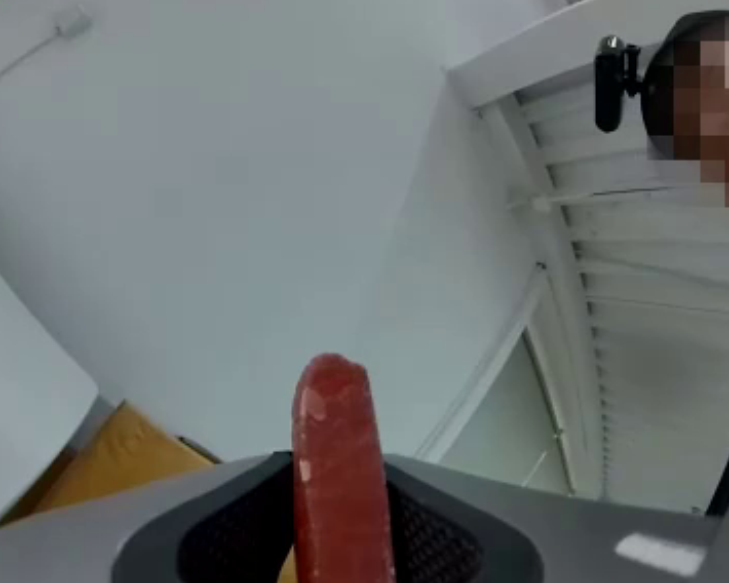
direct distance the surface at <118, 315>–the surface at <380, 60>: 1192 mm
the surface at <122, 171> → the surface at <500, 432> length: 2392 mm
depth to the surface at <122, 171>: 593 mm
